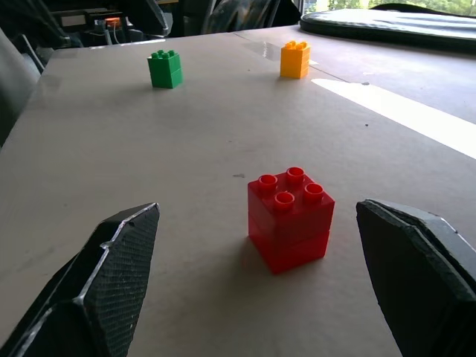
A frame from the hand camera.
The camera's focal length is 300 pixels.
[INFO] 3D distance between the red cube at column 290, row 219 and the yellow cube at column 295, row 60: 0.31 m
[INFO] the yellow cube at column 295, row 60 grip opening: 0.04 m
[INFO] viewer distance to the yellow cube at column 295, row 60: 0.38 m
